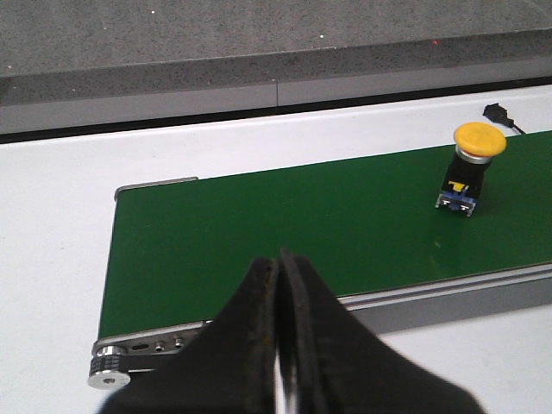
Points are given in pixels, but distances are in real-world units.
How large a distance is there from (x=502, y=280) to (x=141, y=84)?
45.6 centimetres

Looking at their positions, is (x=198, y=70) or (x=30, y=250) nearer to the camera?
(x=30, y=250)

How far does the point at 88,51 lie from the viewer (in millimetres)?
544

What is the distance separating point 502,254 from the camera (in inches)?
13.49

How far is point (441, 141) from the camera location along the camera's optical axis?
1.816ft

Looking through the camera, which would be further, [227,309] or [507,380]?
[507,380]

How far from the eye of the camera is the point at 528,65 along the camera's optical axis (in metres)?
0.60

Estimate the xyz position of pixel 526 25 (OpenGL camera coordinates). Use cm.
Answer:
(33.0, 21.5, -56.3)

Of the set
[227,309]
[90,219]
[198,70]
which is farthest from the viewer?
[198,70]

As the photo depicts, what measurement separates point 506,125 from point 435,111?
0.09m

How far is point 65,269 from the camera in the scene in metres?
0.43

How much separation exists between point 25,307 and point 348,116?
1.452 ft

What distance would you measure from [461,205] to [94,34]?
50.8 cm

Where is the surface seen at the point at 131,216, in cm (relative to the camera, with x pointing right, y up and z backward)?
(-13.1, -2.6, -38.2)

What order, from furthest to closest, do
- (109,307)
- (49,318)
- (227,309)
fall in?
(49,318)
(109,307)
(227,309)

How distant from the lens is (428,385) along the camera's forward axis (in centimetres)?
6.1

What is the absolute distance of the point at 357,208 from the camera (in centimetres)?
38.2

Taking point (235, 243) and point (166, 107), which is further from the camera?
point (166, 107)

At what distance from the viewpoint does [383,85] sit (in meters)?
0.60

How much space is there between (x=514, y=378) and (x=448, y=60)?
0.40 m

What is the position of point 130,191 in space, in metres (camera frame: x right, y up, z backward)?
(-0.139, -0.003, -0.404)

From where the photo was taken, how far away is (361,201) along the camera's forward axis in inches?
15.26

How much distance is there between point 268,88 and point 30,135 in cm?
33.0
